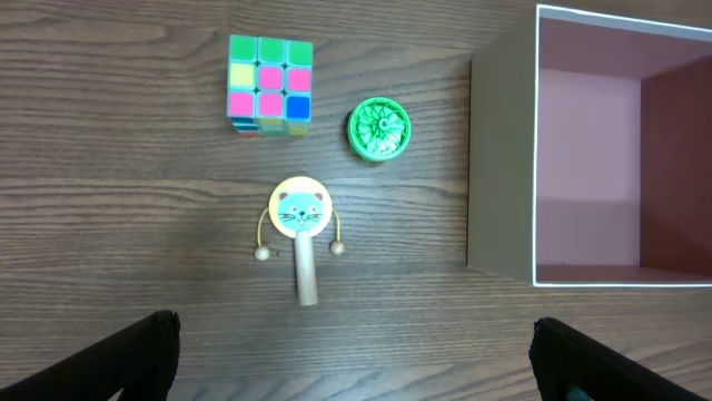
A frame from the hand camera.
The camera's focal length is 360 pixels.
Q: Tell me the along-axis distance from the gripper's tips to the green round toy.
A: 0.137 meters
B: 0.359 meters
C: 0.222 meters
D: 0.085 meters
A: C
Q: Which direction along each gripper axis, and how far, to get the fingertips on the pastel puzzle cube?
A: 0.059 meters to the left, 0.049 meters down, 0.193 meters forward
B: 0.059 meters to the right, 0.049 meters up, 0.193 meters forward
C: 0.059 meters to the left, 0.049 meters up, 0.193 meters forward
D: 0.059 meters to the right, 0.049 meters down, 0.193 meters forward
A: C
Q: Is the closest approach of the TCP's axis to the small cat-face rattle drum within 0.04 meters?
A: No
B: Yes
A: A
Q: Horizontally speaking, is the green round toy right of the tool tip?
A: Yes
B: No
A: A
